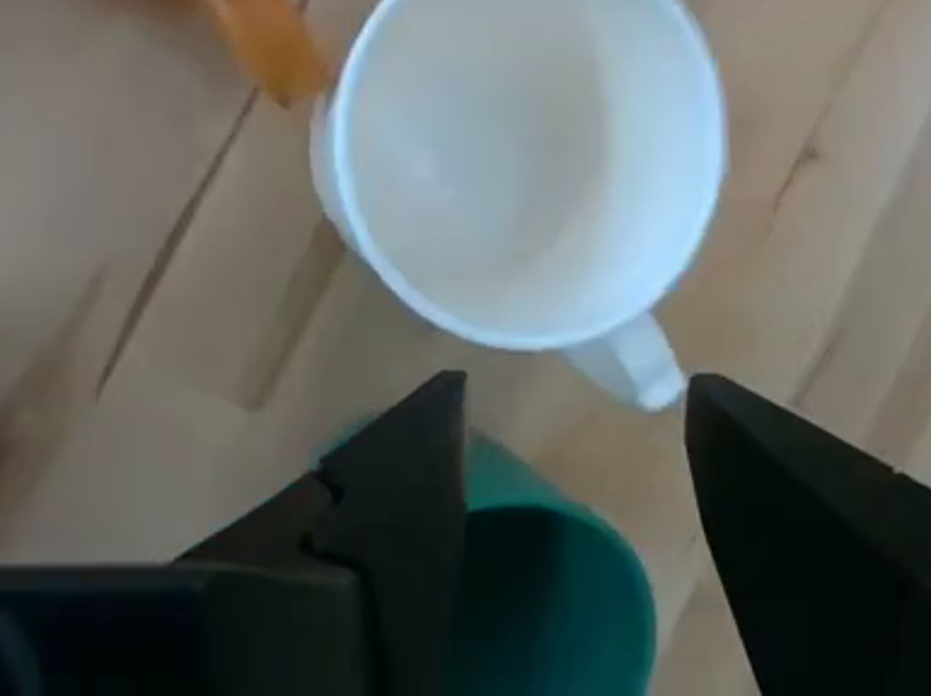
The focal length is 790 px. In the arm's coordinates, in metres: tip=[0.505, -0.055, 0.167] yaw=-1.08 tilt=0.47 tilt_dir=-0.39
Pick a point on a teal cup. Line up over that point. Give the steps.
Teal cup: at (562, 566)
Going straight down, the gripper lands at: (461, 348)
Offset right in the image ≈ 0.037 m
Offset up in the image ≈ -0.065 m
Image right, in the arm's axes = (cos(yaw), sin(yaw)) = (cos(-1.08), sin(-1.08)) = (0.471, -0.882)
Image up, in the arm's axes = (-sin(yaw), cos(yaw)) = (0.882, 0.471)
Move = offset right × image right + offset up × image up = 0.037 × (0.471, -0.882) + (-0.065) × (0.882, 0.471) = (-0.040, -0.063) m
Target = tip + move = (0.505, -0.055) + (-0.040, -0.063) = (0.465, -0.118) m
Length of the move = √((-0.040)² + (-0.063)²) = 0.075 m
Lined up to begin with (within 0.02 m)? 0.075 ≥ 0.02, so no
